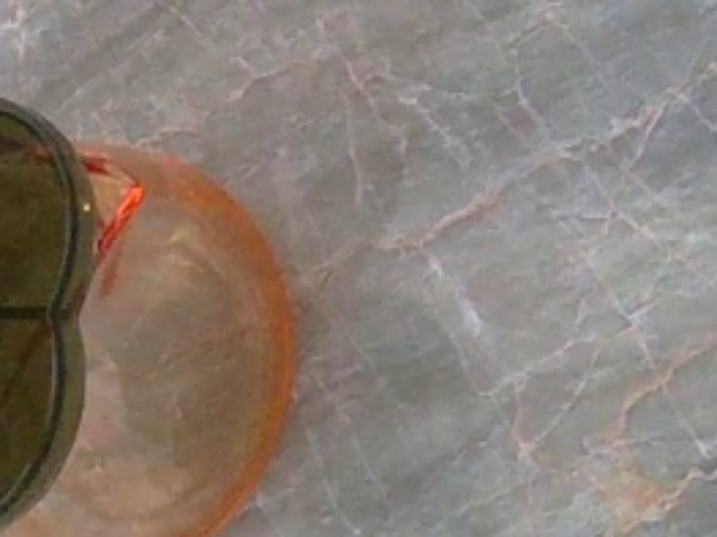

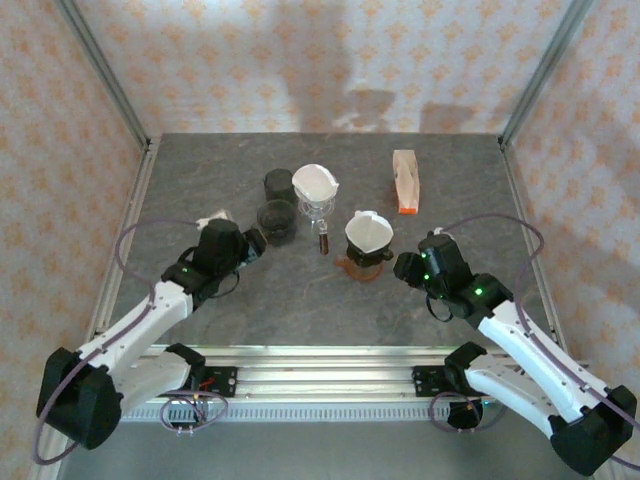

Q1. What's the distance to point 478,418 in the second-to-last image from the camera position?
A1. The distance between the lens and point 478,418 in the second-to-last image is 9.1 inches.

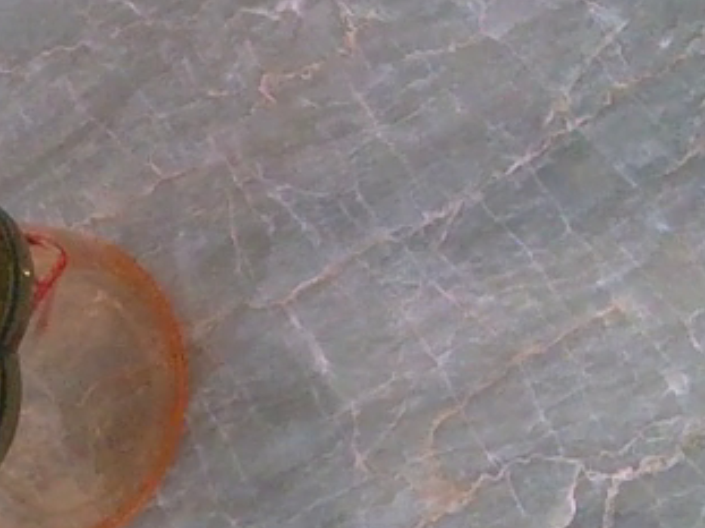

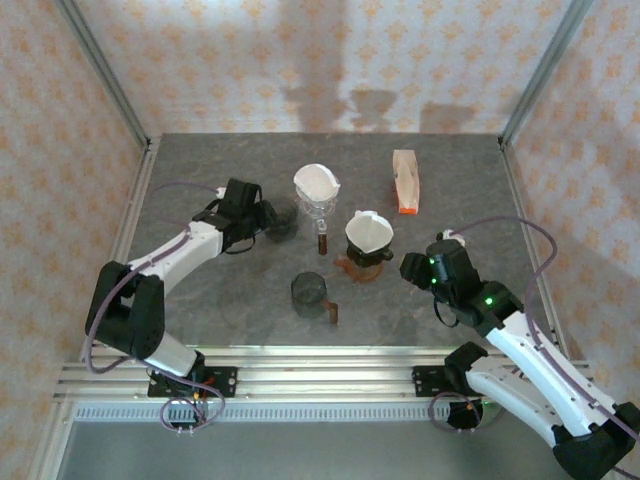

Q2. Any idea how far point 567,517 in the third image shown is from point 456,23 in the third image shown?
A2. Between point 567,517 in the third image shown and point 456,23 in the third image shown, the distance is 5.8 inches.

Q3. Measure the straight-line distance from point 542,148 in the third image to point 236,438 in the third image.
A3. The 3D distance between point 542,148 in the third image and point 236,438 in the third image comes to 4.7 inches.

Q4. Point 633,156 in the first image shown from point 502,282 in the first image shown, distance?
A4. From point 633,156 in the first image shown to point 502,282 in the first image shown it is 1.5 inches.

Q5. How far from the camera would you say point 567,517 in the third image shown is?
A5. The image puts point 567,517 in the third image shown at a depth of 9.1 inches.

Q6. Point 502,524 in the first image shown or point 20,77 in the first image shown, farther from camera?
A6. Of point 502,524 in the first image shown and point 20,77 in the first image shown, the camera is farther from point 20,77 in the first image shown.

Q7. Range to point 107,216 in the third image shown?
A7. The camera is separated from point 107,216 in the third image shown by 11.4 inches.

